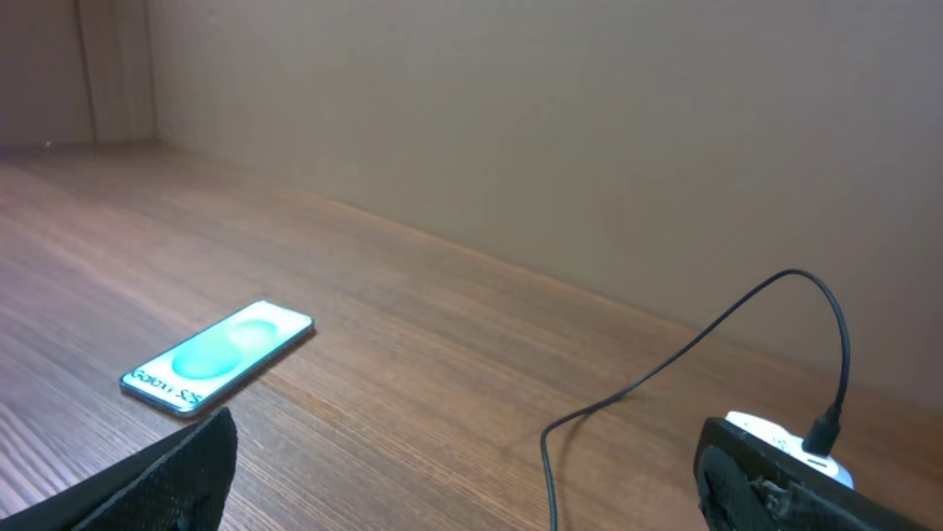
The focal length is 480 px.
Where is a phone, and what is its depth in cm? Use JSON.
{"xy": [184, 378], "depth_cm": 35.2}
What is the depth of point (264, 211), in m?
0.693
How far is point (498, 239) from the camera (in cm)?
67.7
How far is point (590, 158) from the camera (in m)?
0.586
